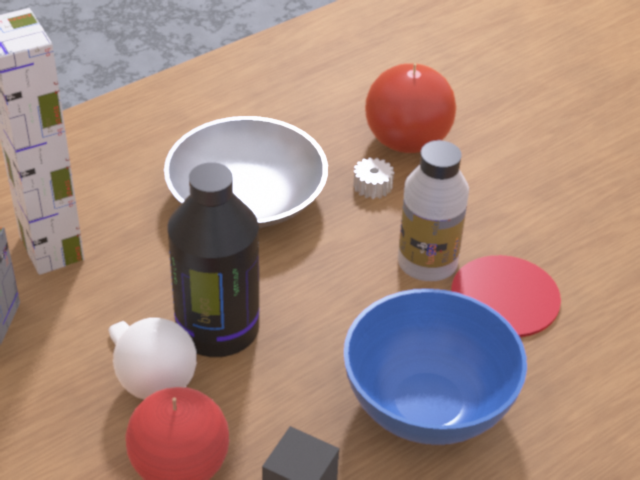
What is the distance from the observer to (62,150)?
88.5cm

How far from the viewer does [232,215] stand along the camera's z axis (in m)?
0.826

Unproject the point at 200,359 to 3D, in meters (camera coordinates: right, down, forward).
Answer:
(-0.089, 0.089, 0.896)

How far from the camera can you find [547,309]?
3.076ft

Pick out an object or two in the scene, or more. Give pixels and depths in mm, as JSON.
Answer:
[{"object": "ball", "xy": [154, 357], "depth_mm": 829}, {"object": "bottle", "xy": [433, 214], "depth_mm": 912}]

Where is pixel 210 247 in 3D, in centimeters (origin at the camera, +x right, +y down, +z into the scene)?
(-7.5, 0.5, 82.4)

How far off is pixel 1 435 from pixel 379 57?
21.20 inches

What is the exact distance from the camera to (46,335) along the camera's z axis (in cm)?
90.9

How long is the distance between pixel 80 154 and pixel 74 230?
5.46 inches

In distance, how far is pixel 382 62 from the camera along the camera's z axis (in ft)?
3.848

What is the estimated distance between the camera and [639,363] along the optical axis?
2.973 ft

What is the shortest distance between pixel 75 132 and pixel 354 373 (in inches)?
15.16

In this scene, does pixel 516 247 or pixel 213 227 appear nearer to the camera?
pixel 213 227

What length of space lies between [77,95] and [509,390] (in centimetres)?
150.8

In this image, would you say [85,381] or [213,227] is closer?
[213,227]

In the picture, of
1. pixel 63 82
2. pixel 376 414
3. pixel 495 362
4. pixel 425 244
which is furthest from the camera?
pixel 63 82

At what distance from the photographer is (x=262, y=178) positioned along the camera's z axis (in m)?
1.039

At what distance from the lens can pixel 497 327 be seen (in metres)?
0.868
